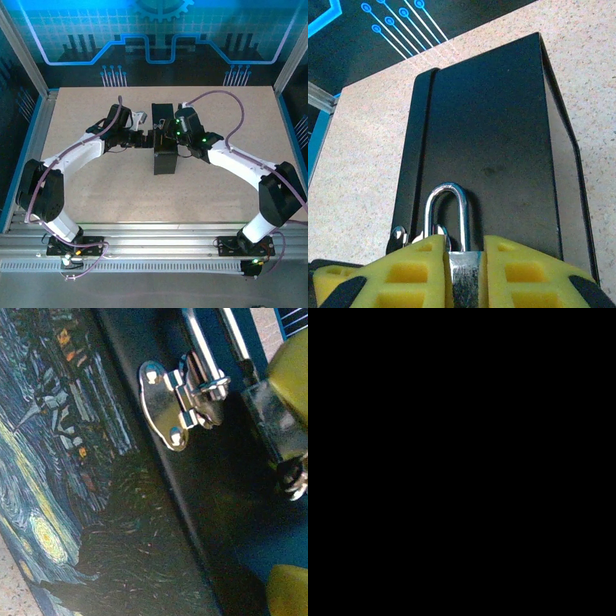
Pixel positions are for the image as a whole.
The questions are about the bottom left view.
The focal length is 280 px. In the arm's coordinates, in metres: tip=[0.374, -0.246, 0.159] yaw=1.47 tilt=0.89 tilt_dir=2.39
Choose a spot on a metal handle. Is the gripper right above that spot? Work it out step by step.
Metal handle: at (200, 336)
Spot straight below the gripper: (58, 564)
Gap right in the picture ≈ -0.003 m
Gap up in the picture ≈ 0.067 m
Picture right, in the arm's axes = (cos(yaw), sin(yaw)) = (cos(1.47), sin(1.47)) = (0.101, 0.995)
Picture up, in the arm's axes = (-sin(yaw), cos(yaw)) = (-0.995, 0.101)
Move = gap right × picture right + gap up × picture up = -0.003 × (0.101, 0.995) + 0.067 × (-0.995, 0.101) = (-0.067, 0.004) m
New position = tip + move = (0.374, -0.246) + (-0.067, 0.004) = (0.307, -0.242) m
Distance to move = √((-0.067)² + 0.004²) = 0.067 m
Lined up (within 0.02 m)? 0.067 ≥ 0.02, so no
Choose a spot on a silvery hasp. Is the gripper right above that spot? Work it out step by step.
Silvery hasp: at (174, 405)
Spot straight below the gripper: (58, 564)
Gap right in the picture ≈ -0.007 m (measured in the arm's xy plane; from this camera angle, the point appears right of the landing spot)
Gap up in the picture ≈ 0.049 m
Picture right, in the arm's axes = (cos(yaw), sin(yaw)) = (cos(1.47), sin(1.47)) = (0.101, 0.995)
Picture up, in the arm's axes = (-sin(yaw), cos(yaw)) = (-0.995, 0.101)
Move = gap right × picture right + gap up × picture up = -0.007 × (0.101, 0.995) + 0.049 × (-0.995, 0.101) = (-0.049, -0.002) m
New position = tip + move = (0.374, -0.246) + (-0.049, -0.002) = (0.325, -0.248) m
Distance to move = √((-0.049)² + (-0.002)²) = 0.049 m
Lined up (within 0.02 m)? 0.049 ≥ 0.02, so no
